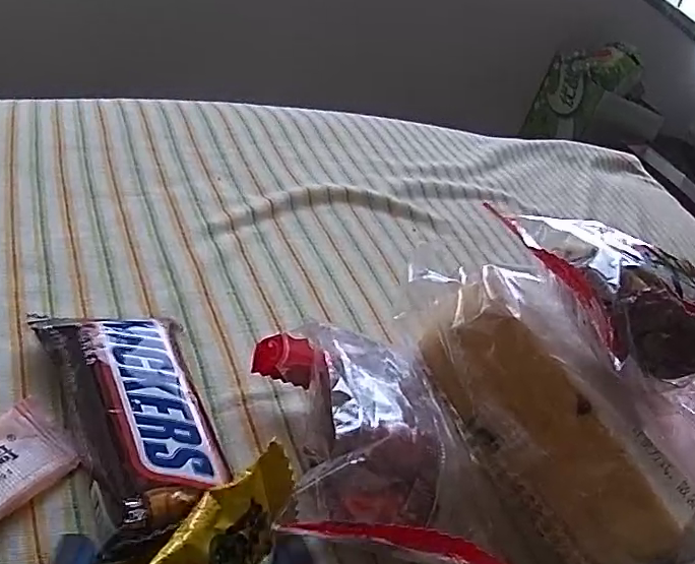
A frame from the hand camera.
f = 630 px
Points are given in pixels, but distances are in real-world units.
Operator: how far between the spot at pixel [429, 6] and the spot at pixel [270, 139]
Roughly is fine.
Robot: 60 cm
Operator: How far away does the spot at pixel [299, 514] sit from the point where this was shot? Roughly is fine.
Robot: 12 cm
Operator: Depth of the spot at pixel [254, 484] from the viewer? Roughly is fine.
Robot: 10 cm
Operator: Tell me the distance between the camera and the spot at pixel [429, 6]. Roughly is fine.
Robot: 78 cm
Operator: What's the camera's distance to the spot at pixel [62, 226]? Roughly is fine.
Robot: 19 cm
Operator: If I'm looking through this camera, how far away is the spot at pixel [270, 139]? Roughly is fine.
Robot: 28 cm
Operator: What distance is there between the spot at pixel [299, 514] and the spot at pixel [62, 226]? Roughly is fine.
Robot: 13 cm
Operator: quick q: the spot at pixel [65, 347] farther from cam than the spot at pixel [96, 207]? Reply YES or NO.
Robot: NO
